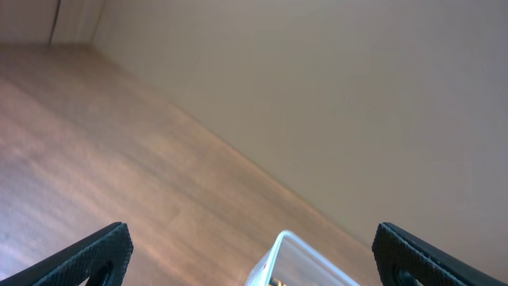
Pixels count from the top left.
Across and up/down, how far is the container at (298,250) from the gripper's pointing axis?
Right 6.3 centimetres / down 23.2 centimetres.
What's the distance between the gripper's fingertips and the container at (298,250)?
~31.1 centimetres.
